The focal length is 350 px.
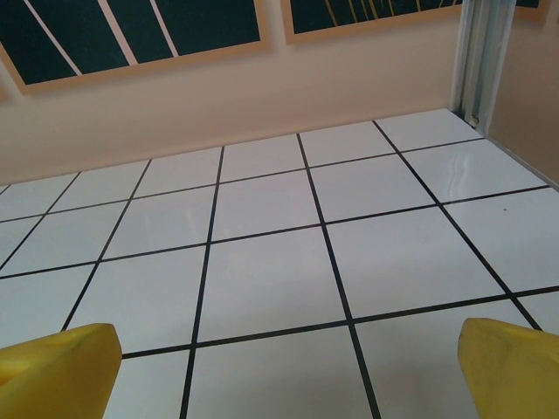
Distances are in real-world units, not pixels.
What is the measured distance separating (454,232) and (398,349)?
0.114m

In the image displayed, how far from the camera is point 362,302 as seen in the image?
22.4 cm

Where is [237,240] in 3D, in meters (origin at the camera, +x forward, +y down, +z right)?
(0.296, 0.023, -0.036)

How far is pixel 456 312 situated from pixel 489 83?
363 mm

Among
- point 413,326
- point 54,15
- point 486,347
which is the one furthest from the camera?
point 54,15

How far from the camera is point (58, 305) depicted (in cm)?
26.6

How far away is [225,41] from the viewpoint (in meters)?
0.429

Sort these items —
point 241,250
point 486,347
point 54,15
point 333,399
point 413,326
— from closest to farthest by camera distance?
1. point 486,347
2. point 333,399
3. point 413,326
4. point 241,250
5. point 54,15

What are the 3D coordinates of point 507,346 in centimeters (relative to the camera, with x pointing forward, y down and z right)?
(7.4, 2.9, 4.9)

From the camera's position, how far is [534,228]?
252 millimetres

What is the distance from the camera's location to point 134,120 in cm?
47.8

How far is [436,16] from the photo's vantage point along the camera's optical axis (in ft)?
1.404

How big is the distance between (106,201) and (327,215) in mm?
253

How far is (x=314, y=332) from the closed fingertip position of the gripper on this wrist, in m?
0.127

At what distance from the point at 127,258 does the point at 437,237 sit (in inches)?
10.09

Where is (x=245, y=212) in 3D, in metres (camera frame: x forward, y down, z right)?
(0.327, -0.001, -0.032)

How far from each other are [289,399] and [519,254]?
0.183 metres

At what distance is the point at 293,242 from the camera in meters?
0.283

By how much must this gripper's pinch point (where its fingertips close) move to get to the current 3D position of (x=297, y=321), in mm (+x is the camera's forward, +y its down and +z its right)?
(127, 35, 10)

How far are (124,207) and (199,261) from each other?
143 mm

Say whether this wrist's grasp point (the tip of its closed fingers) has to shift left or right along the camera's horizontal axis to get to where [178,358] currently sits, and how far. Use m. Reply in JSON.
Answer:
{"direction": "left", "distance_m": 0.064}

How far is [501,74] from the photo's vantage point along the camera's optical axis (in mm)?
423

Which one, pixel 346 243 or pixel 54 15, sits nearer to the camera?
pixel 346 243

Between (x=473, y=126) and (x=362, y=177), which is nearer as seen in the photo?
(x=362, y=177)

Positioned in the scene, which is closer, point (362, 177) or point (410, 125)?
point (362, 177)

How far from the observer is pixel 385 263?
24.9 centimetres

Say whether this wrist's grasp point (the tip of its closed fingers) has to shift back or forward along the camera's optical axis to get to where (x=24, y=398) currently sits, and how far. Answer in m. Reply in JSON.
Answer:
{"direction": "back", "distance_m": 0.031}
